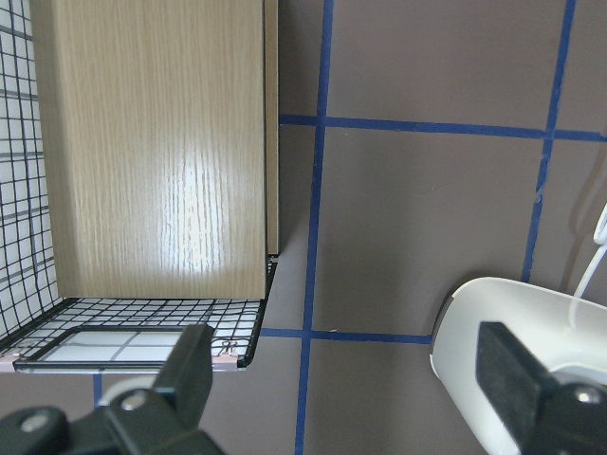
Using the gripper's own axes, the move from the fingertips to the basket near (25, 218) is 25 cm left, 0 cm up and 20 cm forward.
